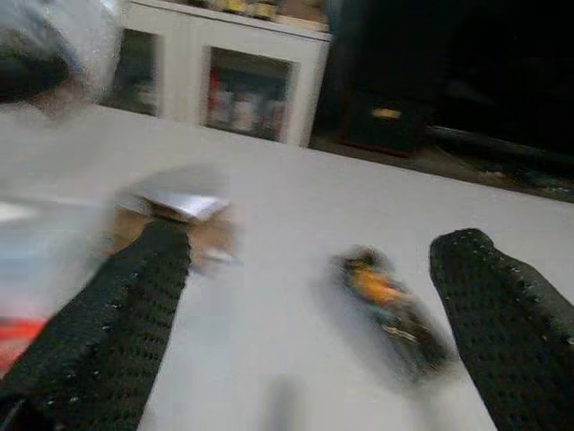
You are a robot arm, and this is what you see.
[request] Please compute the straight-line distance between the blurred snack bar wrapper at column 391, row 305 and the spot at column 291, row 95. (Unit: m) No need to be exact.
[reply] 0.82 m
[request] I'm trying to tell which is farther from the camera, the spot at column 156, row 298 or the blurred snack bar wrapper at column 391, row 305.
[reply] the blurred snack bar wrapper at column 391, row 305
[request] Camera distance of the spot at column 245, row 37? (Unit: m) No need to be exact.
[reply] 0.92 m
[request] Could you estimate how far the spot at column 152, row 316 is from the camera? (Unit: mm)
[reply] 77 mm
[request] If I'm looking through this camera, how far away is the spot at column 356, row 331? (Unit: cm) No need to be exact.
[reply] 26 cm
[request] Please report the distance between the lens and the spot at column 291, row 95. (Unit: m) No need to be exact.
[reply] 0.98 m
